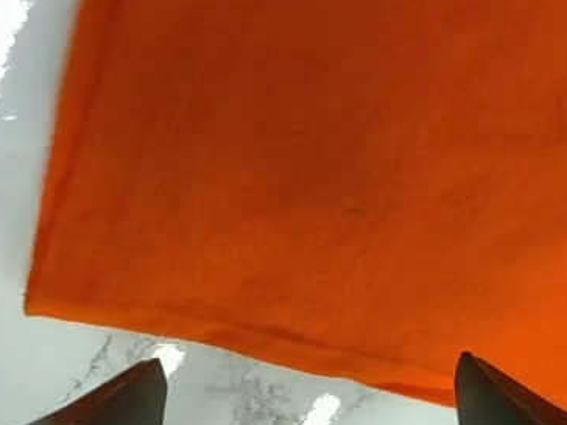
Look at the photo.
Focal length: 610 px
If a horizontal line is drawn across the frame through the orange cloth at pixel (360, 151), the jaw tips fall below it.
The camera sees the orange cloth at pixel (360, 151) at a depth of 16 cm.
